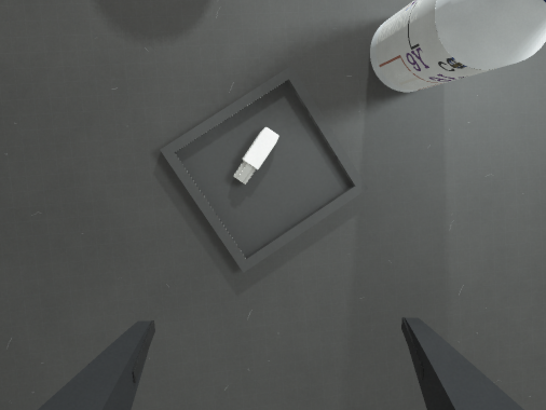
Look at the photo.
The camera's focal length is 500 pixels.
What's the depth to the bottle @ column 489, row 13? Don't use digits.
Twenty-five centimetres.
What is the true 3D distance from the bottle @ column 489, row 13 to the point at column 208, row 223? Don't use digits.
Twenty-five centimetres.
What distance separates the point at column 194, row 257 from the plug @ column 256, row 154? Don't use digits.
Ten centimetres.
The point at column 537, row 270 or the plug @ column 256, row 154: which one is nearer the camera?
The plug @ column 256, row 154.
